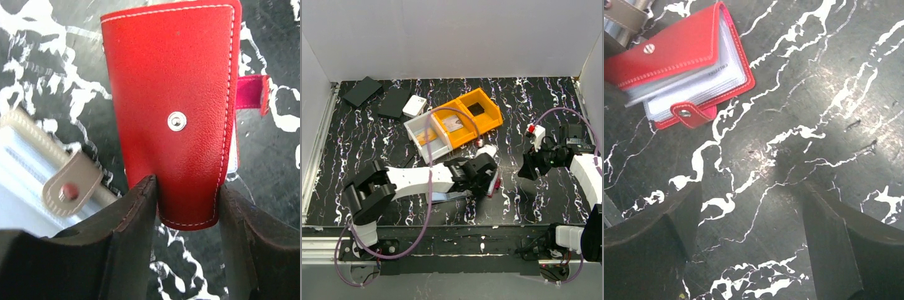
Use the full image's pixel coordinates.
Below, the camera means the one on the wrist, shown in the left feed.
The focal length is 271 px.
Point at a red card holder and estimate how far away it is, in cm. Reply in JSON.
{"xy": [174, 106], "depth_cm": 12.1}
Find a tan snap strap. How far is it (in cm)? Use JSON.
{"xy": [80, 181], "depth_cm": 14.7}
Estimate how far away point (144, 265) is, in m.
0.104
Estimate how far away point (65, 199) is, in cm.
13.7
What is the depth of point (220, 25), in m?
0.112
